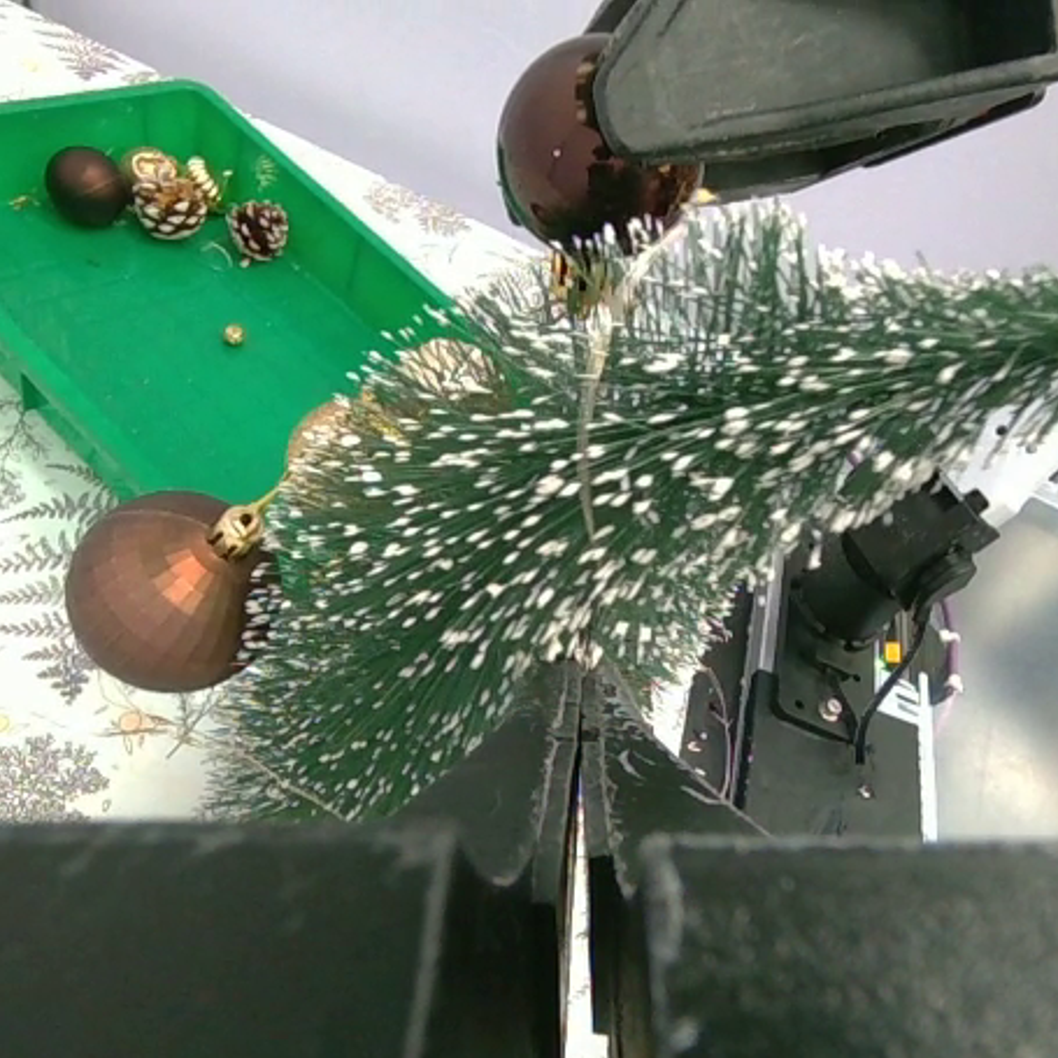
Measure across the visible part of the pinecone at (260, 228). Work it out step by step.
Physical size ~ 3.9 cm
Opposite edges: (251, 201), (270, 258)
Apparent size = sqrt((270 - 251)**2 + (258 - 201)**2) = 60 px
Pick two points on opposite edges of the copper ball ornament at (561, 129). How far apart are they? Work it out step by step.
Physical size ~ 3.0 cm
Opposite edges: (522, 74), (629, 223)
Apparent size = sqrt((629 - 522)**2 + (223 - 74)**2) = 183 px
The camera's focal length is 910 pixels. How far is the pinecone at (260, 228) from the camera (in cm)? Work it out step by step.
Distance from the camera = focal length * physical size / apparent size = 910 * 3.9 / 60 = 59.1 cm
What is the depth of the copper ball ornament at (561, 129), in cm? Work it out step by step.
Distance from the camera = focal length * physical size / apparent size = 910 * 3.0 / 183 = 14.9 cm
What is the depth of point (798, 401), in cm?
12.9
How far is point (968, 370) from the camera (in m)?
0.124
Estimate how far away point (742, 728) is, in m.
0.558
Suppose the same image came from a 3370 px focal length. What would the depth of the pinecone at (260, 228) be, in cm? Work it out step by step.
Distance from the camera = focal length * physical size / apparent size = 3370 * 3.9 / 60 = 219.1 cm
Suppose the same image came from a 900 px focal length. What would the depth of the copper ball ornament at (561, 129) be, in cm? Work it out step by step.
Distance from the camera = focal length * physical size / apparent size = 900 * 3.0 / 183 = 14.8 cm
